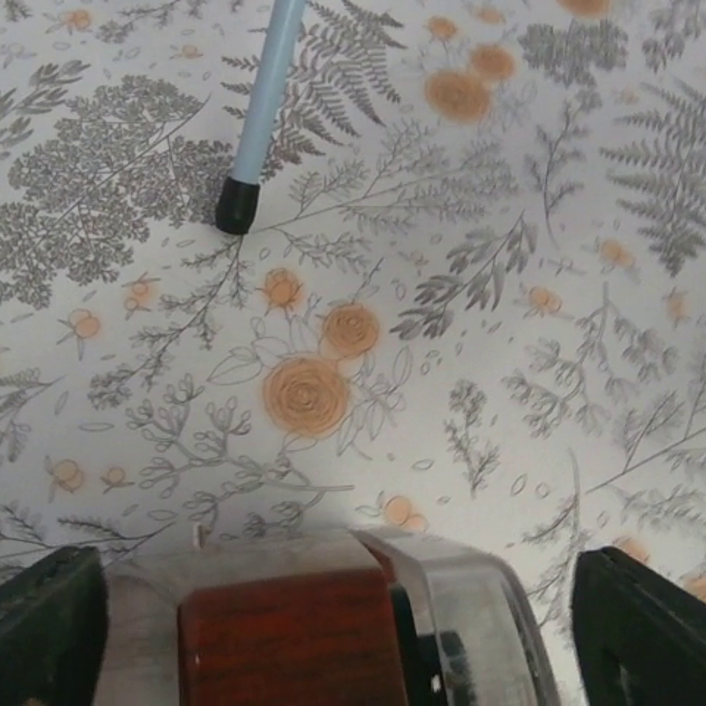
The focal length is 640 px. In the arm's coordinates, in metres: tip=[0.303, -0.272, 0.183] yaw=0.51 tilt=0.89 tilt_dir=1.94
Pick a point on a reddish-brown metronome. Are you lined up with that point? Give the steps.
Reddish-brown metronome: at (286, 640)
Where the gripper would land if it went straight down: (341, 581)
Gap right in the image ≈ -0.010 m
Gap up in the image ≈ -0.008 m
Image right, in the arm's axes = (cos(yaw), sin(yaw)) = (cos(0.51), sin(0.51)) = (0.873, 0.488)
Image up, in the arm's axes = (-sin(yaw), cos(yaw)) = (-0.488, 0.873)
Move = gap right × image right + gap up × image up = -0.010 × (0.873, 0.488) + (-0.008) × (-0.488, 0.873) = (-0.005, -0.012) m
Target = tip + move = (0.303, -0.272) + (-0.005, -0.012) = (0.298, -0.284) m
Distance to move = √((-0.005)² + (-0.012)²) = 0.013 m
Lined up (within 0.02 m)? 0.013 < 0.02, so yes
